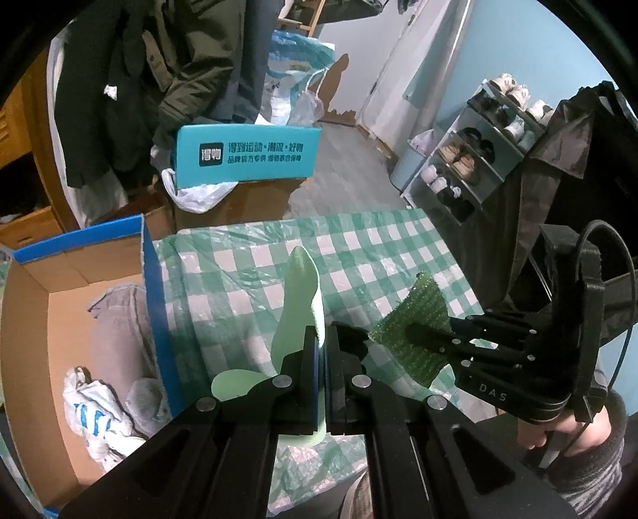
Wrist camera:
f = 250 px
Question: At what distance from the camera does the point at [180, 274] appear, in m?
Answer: 0.296 meters

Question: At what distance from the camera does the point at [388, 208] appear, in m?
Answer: 1.244 meters

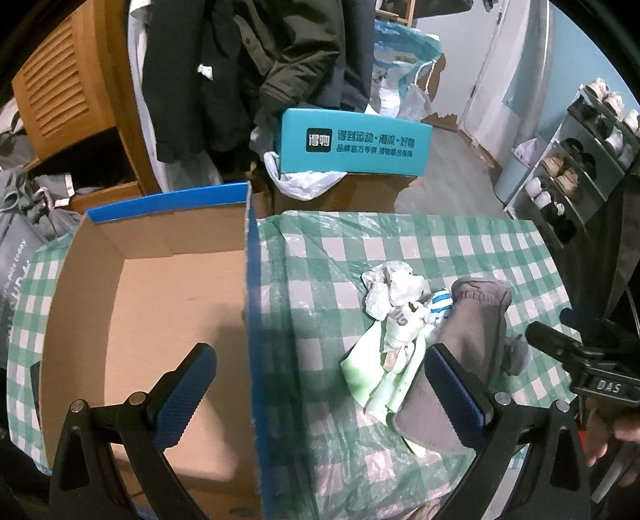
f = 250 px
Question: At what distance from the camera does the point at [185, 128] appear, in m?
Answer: 0.419 meters

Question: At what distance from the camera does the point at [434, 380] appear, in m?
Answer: 0.088 meters

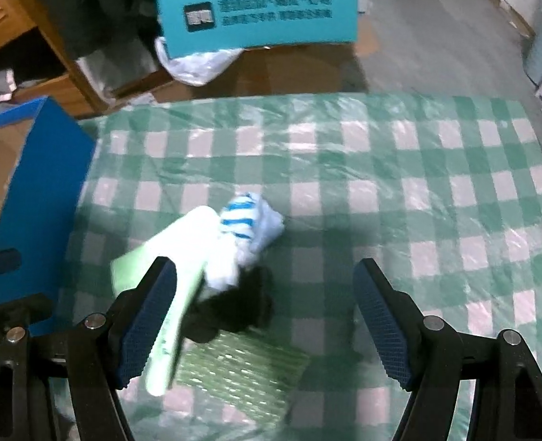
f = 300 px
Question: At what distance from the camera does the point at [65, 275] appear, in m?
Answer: 0.285 meters

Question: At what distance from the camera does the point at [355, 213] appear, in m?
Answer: 0.293 meters

